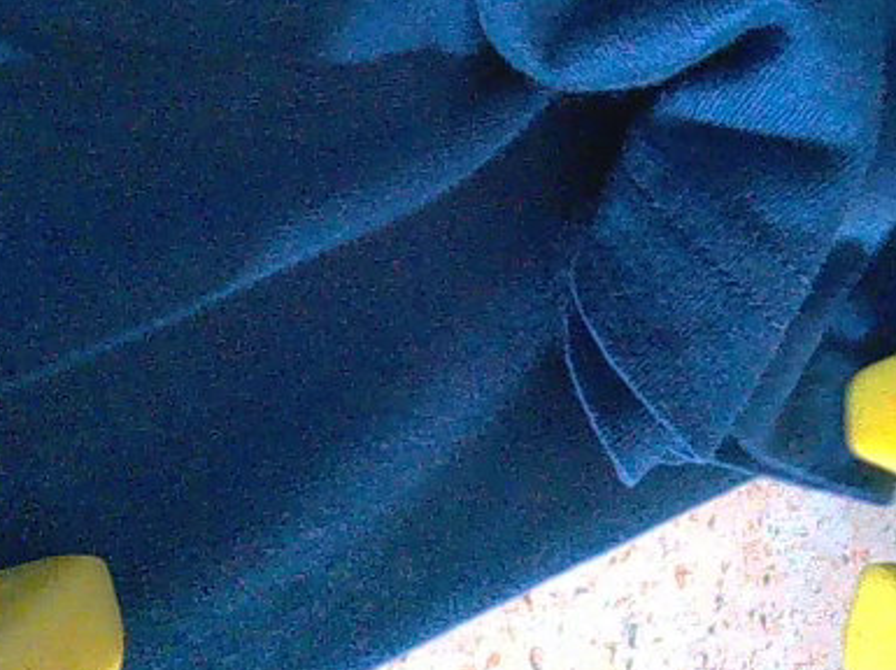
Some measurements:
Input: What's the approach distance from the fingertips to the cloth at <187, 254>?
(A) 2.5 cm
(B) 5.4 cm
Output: (A)
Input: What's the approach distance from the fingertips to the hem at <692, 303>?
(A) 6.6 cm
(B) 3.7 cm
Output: (B)
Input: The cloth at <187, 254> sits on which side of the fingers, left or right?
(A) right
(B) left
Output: (B)
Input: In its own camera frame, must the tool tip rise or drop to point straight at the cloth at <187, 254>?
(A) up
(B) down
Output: (A)
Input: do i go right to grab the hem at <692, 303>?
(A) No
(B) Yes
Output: (B)
